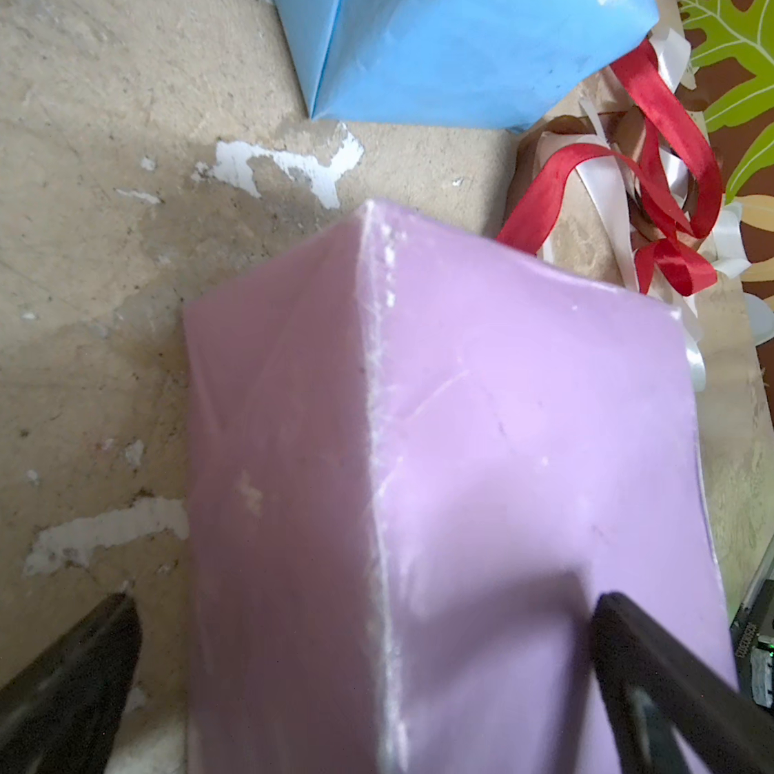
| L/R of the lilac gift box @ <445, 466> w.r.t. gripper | Right. |
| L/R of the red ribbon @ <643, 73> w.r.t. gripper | Right. |
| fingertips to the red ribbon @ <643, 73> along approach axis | 256 mm. |
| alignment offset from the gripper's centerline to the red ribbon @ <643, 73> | 162 mm right, then 106 mm up. |
